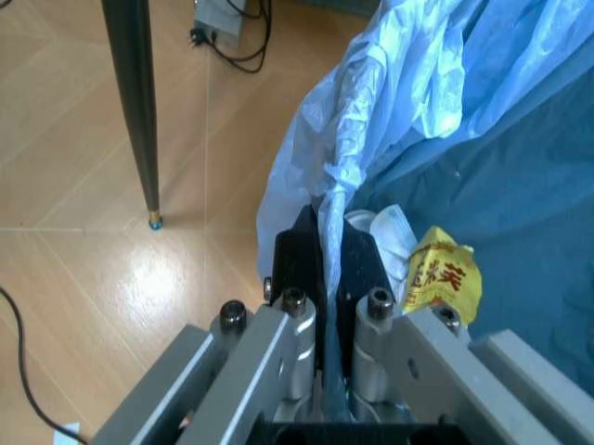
range to the spot at pixel 96,82 (millimeters) ... 786
the spot at pixel 497,245 camera distance (millimeters) ... 214
depth to the spot at pixel 24,171 (millimeters) ... 707
distance between the spot at pixel 505,195 and the spot at pixel 208,301 (millimeters) ... 696
the spot at pixel 138,155 depth (millimeters) ... 510
the spot at pixel 208,301 depth (from camera) (millimeters) ... 771
the spot at pixel 96,82 distance from the spot at pixel 138,155 (millimeters) ... 426
the spot at pixel 505,195 depth (millimeters) ... 204
